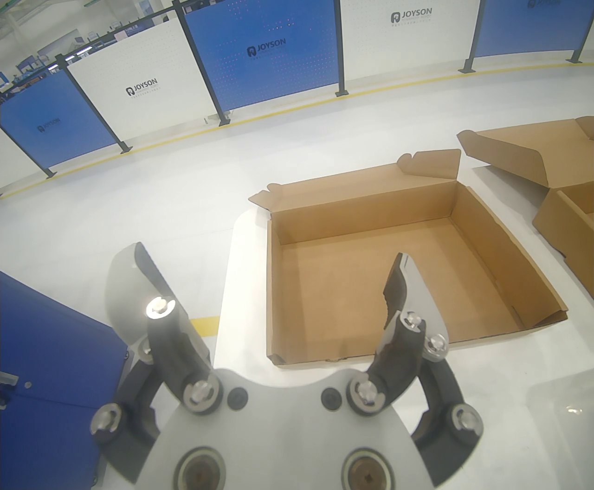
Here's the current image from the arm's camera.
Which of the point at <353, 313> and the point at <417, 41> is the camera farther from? The more distant is the point at <417, 41>.
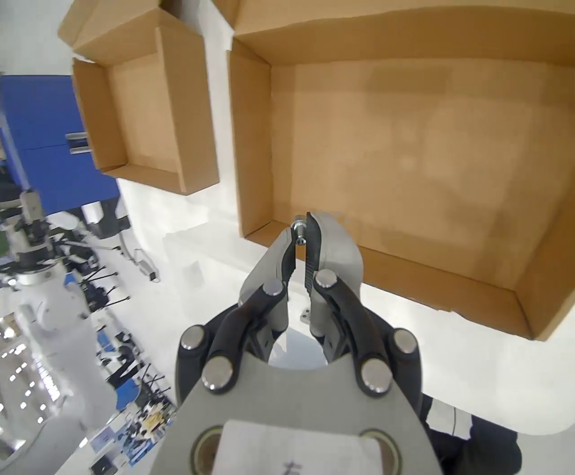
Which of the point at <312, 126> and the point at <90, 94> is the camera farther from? The more distant is the point at <90, 94>.
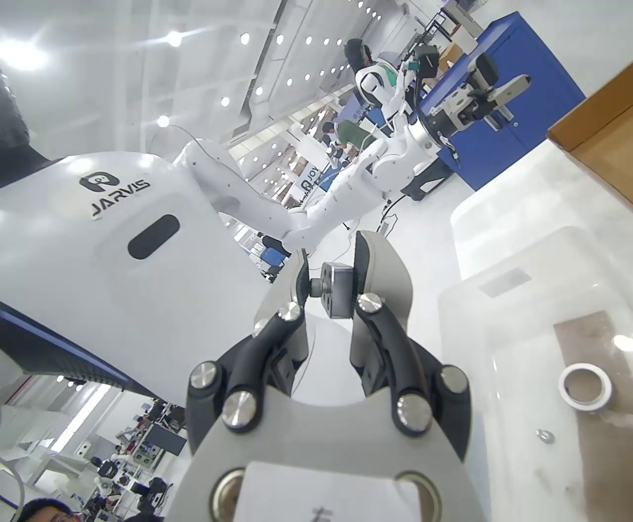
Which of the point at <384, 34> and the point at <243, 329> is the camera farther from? The more distant is the point at <384, 34>.
